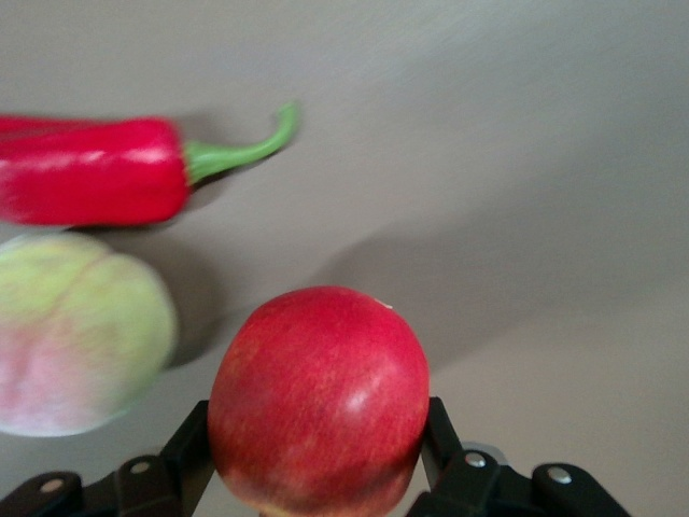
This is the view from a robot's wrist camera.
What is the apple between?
The black gripper fingers
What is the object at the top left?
A red pepper with a green stem
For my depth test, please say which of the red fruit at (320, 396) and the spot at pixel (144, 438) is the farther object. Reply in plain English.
Comparing the red fruit at (320, 396) with the spot at pixel (144, 438), the object at greater depth is the spot at pixel (144, 438).
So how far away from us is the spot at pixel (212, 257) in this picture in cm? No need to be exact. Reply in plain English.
The spot at pixel (212, 257) is at a depth of 20 cm.
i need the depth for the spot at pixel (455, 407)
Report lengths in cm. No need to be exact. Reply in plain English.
The spot at pixel (455, 407) sits 23 cm from the camera.
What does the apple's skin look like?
It is shiny red with fine, lighter streaks and speckles.
